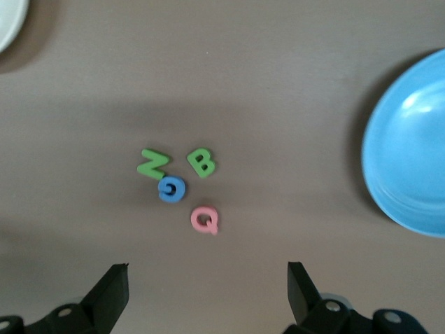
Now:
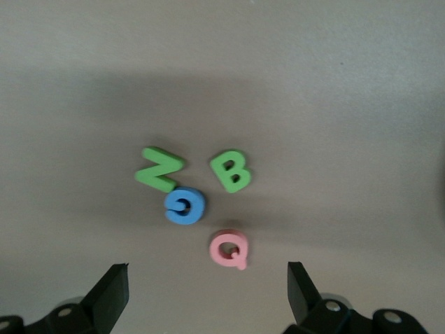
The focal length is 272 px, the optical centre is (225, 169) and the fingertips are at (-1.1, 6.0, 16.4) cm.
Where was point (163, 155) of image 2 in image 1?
[155, 154]
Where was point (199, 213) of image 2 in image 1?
[182, 193]
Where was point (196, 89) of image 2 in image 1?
[176, 109]
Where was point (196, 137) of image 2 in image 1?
[177, 141]
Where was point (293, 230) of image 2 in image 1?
[248, 202]
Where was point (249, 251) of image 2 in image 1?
[218, 220]
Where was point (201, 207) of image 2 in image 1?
[183, 189]
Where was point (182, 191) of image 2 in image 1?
[169, 178]
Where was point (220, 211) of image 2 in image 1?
[196, 191]
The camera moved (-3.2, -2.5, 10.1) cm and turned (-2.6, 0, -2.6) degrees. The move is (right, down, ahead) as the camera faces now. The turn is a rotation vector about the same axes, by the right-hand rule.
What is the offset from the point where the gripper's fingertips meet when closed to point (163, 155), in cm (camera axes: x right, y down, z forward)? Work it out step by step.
Same point in image 1: (155, 154)
Lens distortion: small
Without the rotation = (155, 154) rotated by (2.6, 0, 2.6) degrees = (156, 138)
Shift in y = 138 - 155 = -17 px
Pixels from centre = 138 - 169 = -31 px
Depth = (focal length · move down - pixels from centre · move ahead) / shift = (272 · (-2.5) - (-31) · 10.1) / (-17) = (-680 - (-313.1)) / (-17) = -366.9 / (-17) = 21.6 cm
Right of the camera = (x - centre x) · depth / focal length = (163 - 225) · 21.6 / 272 = -4.9 cm
Down from the camera = (y - centre y) · depth / focal length = (155 - 169) · 21.6 / 272 = -1.1 cm
From the fingertips = (right, down, depth) - fingertips = (-4.9, -1.1, 21.6) - (-1.1, 6.0, 16.4) = (-3.8, -7.1, 5.2) cm
Between the fingers? no
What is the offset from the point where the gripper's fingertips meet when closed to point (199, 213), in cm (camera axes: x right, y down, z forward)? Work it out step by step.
Same point in image 1: (182, 193)
Lens distortion: small
Without the rotation = (182, 193) rotated by (2.6, 0, 2.6) degrees = (181, 179)
Shift in y = 179 - 213 = -34 px
Pixels from centre = 179 - 169 = 10 px
Depth = (focal length · move down - pixels from centre · move ahead) / shift = (272 · (-2.5) - 10 · 10.1) / (-34) = (-680 - 101) / (-34) = -781 / (-34) = 23.0 cm
Right of the camera = (x - centre x) · depth / focal length = (199 - 225) · 23.0 / 272 = -2.2 cm
Down from the camera = (y - centre y) · depth / focal length = (213 - 169) · 23.0 / 272 = 3.7 cm
From the fingertips = (right, down, depth) - fingertips = (-2.2, 3.7, 23.0) - (-1.1, 6.0, 16.4) = (-1.1, -2.3, 6.6) cm
Between the fingers? no
